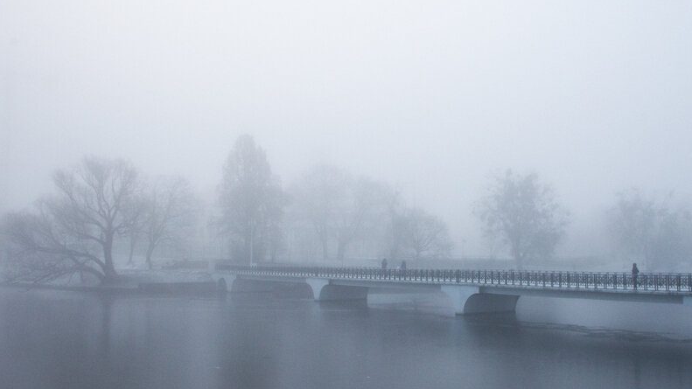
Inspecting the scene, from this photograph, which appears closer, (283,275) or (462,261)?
(283,275)

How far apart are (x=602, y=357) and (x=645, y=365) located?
184 cm

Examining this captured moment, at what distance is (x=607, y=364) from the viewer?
2222 centimetres

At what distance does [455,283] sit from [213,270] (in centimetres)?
3065

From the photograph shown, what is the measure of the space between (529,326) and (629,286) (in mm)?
5836

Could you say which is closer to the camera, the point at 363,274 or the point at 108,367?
the point at 108,367

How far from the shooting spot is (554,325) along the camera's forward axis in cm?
3481

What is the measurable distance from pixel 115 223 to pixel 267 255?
600 inches

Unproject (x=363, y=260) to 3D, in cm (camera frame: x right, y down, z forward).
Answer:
(208, 782, 7767)

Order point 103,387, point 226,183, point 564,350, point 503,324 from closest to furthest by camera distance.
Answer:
point 103,387 → point 564,350 → point 503,324 → point 226,183

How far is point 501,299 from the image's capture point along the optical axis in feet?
133

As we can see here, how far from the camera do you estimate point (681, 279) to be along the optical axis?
28790mm

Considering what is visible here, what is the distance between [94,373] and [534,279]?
23.3 metres

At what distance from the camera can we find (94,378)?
1949 centimetres

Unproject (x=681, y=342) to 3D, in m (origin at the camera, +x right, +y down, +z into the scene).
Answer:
(14.20, 6.27, 27.63)

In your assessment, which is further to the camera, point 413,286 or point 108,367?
point 413,286

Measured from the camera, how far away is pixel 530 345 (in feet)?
88.3

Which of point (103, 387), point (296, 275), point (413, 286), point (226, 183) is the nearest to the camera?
point (103, 387)

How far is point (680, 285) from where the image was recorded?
2827 cm

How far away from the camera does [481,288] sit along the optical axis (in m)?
37.4

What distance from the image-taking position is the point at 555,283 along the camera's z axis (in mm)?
33780

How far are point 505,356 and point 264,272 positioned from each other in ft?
116

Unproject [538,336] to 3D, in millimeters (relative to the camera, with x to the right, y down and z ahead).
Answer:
(8906, 6565, 30186)
